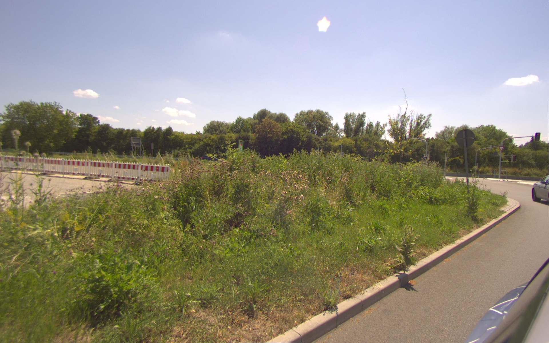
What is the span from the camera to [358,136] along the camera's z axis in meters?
69.0

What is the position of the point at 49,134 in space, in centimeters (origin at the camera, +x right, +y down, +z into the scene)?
(-3007, -441, 3852)

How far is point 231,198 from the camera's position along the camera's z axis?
5216mm

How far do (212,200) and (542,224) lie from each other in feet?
30.9

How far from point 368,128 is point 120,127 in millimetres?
62451

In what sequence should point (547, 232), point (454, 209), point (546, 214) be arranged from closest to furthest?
point (547, 232) < point (454, 209) < point (546, 214)

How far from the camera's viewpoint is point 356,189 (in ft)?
27.3

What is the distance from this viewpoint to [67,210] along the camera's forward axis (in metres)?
4.44

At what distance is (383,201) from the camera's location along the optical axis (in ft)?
28.2

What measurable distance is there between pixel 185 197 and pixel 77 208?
157 cm

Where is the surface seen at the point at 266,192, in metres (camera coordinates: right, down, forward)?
(-0.10, 0.56, 6.78)

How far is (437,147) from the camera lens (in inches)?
2529

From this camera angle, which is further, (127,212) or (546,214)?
(546,214)

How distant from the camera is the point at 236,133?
2734 inches

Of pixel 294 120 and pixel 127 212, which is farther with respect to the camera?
pixel 294 120

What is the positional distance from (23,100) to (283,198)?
45054 mm

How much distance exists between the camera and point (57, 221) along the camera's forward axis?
13.7 ft

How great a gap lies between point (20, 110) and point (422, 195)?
150 feet

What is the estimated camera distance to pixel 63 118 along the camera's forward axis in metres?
38.4

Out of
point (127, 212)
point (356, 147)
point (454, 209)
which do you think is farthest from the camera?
point (356, 147)

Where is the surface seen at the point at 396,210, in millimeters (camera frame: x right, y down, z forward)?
(3470, 1116, 7861)

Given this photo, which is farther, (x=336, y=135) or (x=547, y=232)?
(x=336, y=135)

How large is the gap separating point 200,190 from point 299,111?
7612 cm
